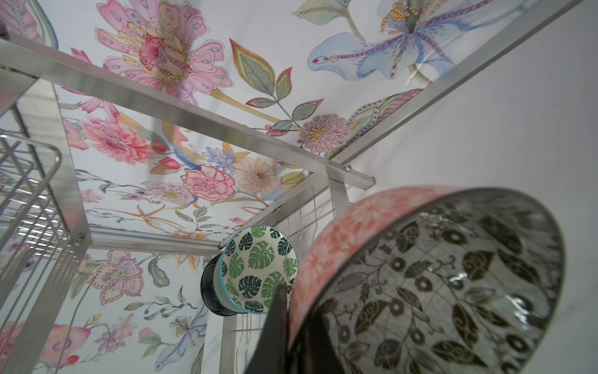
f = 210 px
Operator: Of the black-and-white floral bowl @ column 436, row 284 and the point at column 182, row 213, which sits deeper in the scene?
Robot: The point at column 182, row 213.
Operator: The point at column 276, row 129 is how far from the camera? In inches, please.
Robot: Roughly 14.5 inches.
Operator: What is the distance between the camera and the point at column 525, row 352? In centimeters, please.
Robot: Roughly 9.5 centimeters.
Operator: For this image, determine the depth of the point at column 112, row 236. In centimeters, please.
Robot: Roughly 71.9 centimeters.
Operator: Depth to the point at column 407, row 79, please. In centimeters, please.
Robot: Roughly 28.8 centimeters.
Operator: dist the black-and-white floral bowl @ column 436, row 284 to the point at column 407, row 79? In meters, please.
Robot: Roughly 0.262 meters.
